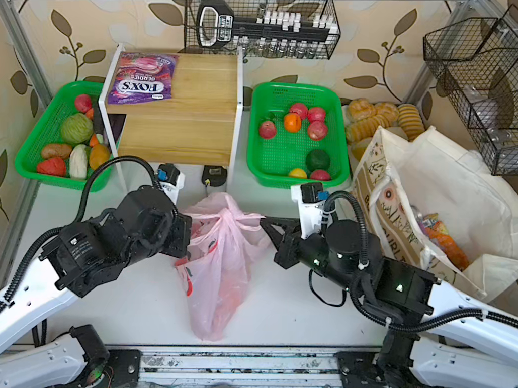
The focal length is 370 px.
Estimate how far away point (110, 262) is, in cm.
47.7
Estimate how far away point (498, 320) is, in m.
0.47
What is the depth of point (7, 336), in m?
0.42
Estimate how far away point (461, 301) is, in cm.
49.9
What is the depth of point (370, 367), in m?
0.75
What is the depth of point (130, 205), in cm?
49.3
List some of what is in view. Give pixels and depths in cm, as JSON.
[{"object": "red strawberry", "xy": [49, 166], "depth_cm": 99.9}, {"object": "green avocado", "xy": [315, 160], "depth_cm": 102.8}, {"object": "green cabbage", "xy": [76, 127], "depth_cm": 105.8}, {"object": "red apple", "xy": [267, 130], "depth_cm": 111.0}]
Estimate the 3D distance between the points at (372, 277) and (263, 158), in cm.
59.3
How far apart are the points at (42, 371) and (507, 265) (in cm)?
75.7
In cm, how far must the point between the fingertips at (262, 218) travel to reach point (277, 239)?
5.0
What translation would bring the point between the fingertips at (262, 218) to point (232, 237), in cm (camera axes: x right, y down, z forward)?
-5.9, 3.0, -2.5
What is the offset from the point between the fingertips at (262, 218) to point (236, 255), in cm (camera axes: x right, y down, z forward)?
-5.0, 6.5, -1.7
